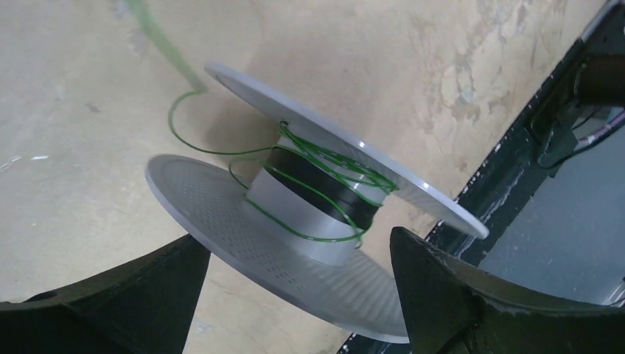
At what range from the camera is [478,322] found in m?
0.069

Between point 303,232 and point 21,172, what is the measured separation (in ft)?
0.732

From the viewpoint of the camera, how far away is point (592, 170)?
49.5 cm

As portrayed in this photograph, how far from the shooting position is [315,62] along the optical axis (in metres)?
0.290

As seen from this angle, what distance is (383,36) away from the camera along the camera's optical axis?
307 millimetres

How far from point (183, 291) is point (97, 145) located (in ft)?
0.634

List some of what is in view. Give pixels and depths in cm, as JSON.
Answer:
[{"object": "spool", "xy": [295, 206], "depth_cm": 17.1}]

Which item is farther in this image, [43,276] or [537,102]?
[537,102]

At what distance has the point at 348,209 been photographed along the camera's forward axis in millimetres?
173

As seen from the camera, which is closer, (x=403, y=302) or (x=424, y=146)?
(x=403, y=302)

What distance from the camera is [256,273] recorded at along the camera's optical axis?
0.118 metres

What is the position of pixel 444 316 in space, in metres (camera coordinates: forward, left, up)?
(0.086, -0.035, -0.037)

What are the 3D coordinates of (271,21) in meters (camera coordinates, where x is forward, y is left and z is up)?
(0.266, 0.038, 0.133)

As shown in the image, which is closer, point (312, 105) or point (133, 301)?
point (133, 301)

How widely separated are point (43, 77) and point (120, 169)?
7.9 cm

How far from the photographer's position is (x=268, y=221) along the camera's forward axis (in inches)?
6.78

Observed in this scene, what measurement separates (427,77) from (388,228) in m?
0.177

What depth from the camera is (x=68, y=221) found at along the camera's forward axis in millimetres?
253
